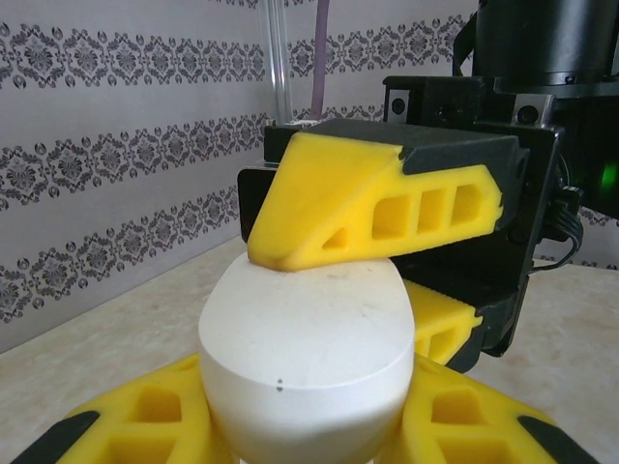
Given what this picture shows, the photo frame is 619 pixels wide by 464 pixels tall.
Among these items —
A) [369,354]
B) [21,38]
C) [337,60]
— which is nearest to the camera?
[369,354]

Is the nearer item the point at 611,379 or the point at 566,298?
the point at 611,379

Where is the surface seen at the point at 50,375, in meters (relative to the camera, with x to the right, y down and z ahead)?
(-0.279, 0.155, 0.416)

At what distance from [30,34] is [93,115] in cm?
11.0

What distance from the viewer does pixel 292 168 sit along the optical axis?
0.305 ft

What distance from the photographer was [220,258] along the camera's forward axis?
0.691 meters

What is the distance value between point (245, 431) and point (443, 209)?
65mm

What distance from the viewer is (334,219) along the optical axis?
3.14 inches

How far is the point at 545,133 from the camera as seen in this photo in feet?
0.361

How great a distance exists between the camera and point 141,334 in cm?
47.7

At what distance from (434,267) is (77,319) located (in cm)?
53.6

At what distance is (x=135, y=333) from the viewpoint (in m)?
0.483

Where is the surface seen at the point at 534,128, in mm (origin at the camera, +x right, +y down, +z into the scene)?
(69, -32, 112)

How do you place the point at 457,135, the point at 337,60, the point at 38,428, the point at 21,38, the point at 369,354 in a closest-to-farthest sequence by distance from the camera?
the point at 369,354, the point at 457,135, the point at 38,428, the point at 21,38, the point at 337,60

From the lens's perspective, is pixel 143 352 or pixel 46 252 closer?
pixel 143 352

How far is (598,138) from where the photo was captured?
0.181 meters

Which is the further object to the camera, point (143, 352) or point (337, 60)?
point (337, 60)

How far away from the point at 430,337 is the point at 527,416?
1.83 inches

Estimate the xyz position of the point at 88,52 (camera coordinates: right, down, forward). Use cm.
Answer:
(-28.8, -24.5, 50.5)

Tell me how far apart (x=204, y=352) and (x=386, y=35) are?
0.742 m

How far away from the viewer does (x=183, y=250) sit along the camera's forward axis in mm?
682

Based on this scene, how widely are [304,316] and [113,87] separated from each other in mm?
590

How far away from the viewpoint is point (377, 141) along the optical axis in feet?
0.285
